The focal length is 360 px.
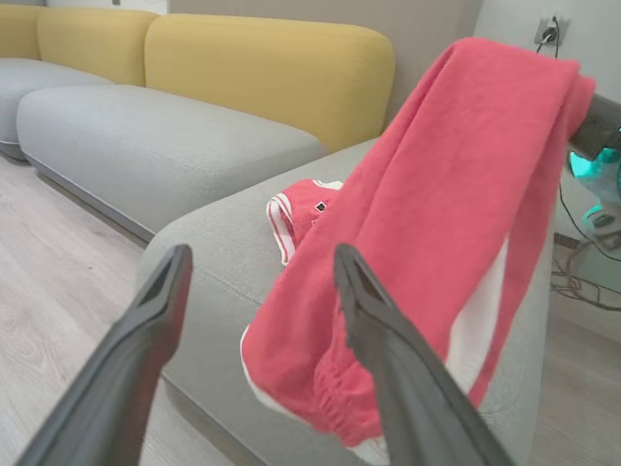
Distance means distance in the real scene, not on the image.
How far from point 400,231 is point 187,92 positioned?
63.34 inches

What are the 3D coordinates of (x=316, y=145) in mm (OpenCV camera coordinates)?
(18, -284, 1161)

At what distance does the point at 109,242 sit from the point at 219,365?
2.579 feet

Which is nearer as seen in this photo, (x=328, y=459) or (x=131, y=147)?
(x=328, y=459)

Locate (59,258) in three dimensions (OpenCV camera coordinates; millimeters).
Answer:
(-716, 75, 964)

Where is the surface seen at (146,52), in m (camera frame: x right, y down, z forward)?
(-0.778, -0.863, 1.596)

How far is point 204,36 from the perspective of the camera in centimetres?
139.3

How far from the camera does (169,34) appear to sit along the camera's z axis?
1.493 meters

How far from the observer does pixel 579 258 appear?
1307mm

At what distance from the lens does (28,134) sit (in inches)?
49.20

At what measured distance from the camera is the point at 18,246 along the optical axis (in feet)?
3.201

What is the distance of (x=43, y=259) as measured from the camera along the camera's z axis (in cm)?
94.8

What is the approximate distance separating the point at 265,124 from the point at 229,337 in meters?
0.852

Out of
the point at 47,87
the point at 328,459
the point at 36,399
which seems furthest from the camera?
the point at 47,87

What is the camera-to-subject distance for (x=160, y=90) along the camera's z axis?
1477 millimetres

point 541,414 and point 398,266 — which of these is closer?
point 398,266

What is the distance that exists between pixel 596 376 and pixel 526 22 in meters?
1.142

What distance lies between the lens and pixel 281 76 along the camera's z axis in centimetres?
125.5

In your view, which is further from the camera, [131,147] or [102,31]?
[102,31]

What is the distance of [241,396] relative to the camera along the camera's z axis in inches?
18.64

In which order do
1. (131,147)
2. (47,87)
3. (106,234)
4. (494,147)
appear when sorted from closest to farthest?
(494,147)
(131,147)
(106,234)
(47,87)

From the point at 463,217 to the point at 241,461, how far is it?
0.608 meters

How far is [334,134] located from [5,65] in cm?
179.8
